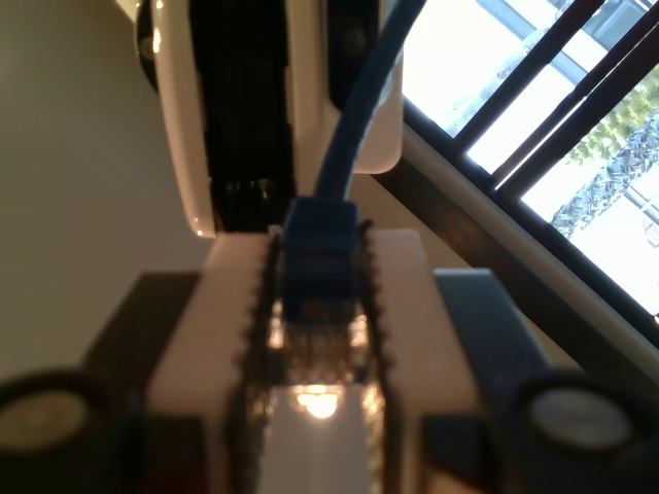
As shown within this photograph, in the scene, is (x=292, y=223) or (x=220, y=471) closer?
(x=220, y=471)

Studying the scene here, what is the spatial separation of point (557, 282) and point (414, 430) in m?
2.25

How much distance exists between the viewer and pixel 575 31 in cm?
207.8

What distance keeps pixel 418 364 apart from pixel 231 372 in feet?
0.08

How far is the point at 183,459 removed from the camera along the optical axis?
7.1 centimetres

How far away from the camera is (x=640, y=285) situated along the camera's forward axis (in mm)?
2518

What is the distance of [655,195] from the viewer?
256.2 centimetres

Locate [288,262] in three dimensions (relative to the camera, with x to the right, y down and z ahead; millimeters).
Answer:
(-7, 2, 112)

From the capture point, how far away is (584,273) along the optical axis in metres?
2.27

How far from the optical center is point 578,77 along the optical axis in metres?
2.12

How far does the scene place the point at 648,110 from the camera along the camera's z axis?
2.56m

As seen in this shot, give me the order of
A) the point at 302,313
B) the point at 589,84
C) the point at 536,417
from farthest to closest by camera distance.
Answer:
the point at 589,84, the point at 302,313, the point at 536,417

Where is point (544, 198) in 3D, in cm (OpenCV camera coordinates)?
(82.6, -20.2, 239.8)

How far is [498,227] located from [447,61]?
627 mm

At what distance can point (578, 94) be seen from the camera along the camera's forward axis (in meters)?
2.10

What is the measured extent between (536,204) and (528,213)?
13.1cm

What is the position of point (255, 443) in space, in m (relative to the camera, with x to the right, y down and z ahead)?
(-0.008, 0.023, 0.075)

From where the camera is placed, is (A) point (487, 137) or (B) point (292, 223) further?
(A) point (487, 137)

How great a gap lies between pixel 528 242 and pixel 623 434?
2.24 meters

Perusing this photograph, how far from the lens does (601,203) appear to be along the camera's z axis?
2.56 m

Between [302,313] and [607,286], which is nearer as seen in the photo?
[302,313]

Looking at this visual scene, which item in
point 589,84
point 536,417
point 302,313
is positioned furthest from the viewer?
point 589,84

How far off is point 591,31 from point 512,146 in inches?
17.35
